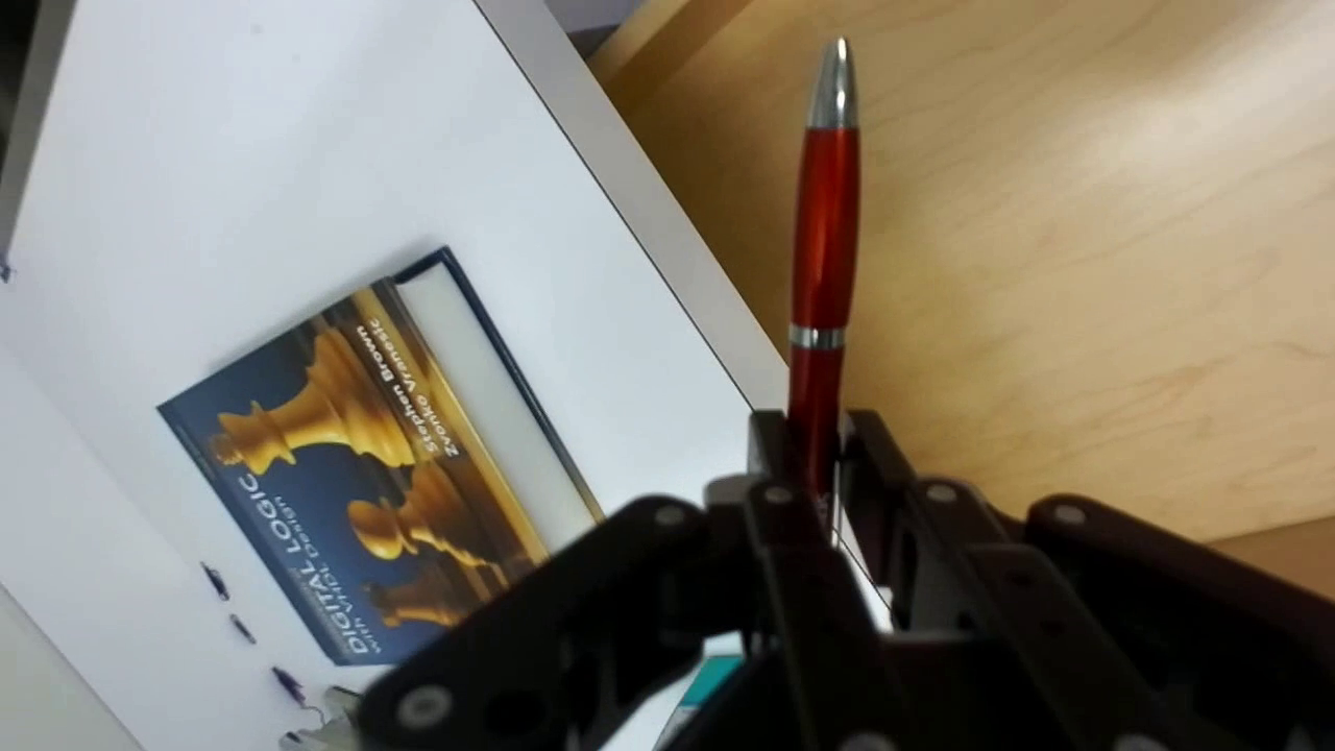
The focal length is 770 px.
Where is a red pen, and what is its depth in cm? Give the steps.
Pixel: (827, 184)
Opposite edges: (792, 278), (852, 282)
Size in pixels = √((852 - 792)² + (282 - 278)²) = 60 px
Actual size ≈ 1.1 cm
Distance = focal length · actual size / size in pixels = 770 · 1.1 / 60 = 14.1 cm
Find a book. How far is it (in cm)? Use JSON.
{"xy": [368, 436], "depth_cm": 35.7}
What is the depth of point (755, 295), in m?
0.445
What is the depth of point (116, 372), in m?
0.549
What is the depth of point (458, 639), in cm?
9.3
